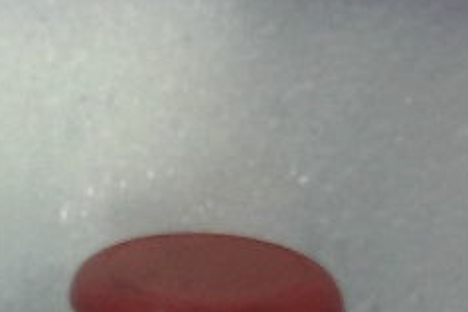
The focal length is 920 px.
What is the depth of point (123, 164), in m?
0.147
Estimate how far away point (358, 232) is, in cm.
14.9
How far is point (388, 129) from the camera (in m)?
0.146
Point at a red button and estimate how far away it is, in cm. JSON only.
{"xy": [218, 305], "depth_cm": 11.4}
